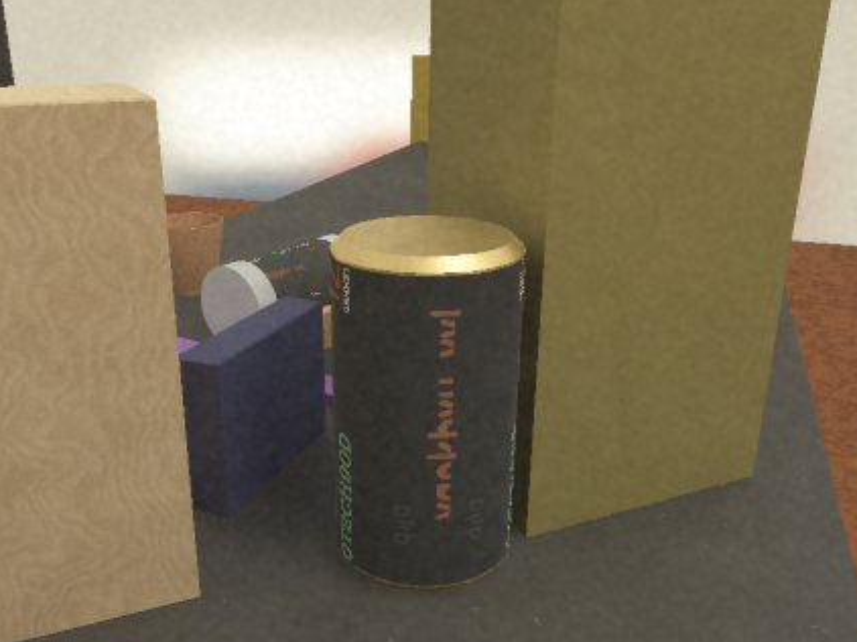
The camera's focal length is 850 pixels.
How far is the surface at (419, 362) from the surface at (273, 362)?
10.9 cm.

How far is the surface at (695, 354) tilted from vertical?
0 deg.

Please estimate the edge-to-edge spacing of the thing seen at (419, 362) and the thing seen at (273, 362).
4.5 cm.

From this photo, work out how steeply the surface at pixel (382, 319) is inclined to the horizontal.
90 deg.

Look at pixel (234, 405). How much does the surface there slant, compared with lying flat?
90 deg.

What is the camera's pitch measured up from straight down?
71 deg.

